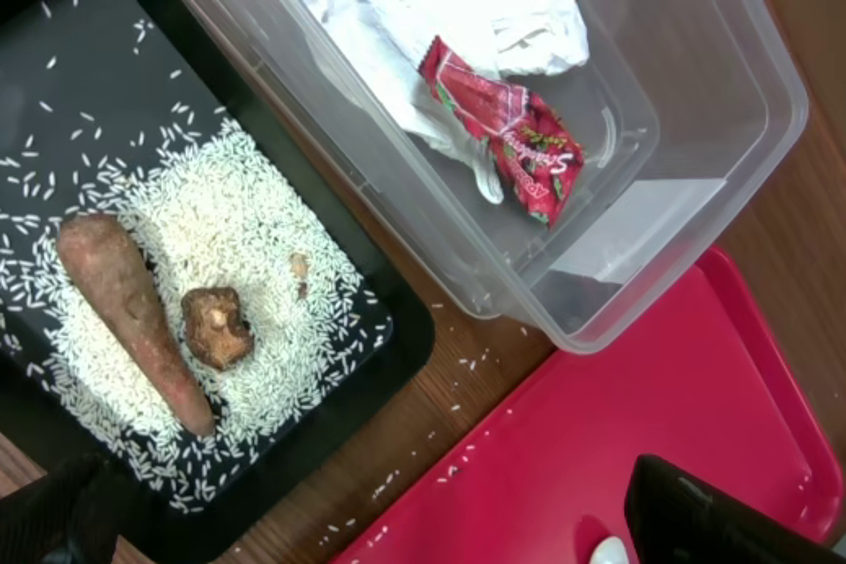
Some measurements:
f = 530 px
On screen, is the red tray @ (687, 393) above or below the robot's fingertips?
above
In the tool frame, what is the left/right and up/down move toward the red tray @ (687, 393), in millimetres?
234 mm right, then 166 mm down
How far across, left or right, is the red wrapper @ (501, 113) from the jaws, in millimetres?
71 mm right
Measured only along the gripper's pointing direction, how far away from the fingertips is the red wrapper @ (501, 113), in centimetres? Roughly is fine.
~24 cm
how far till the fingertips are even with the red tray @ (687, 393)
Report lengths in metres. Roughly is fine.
~0.25 m
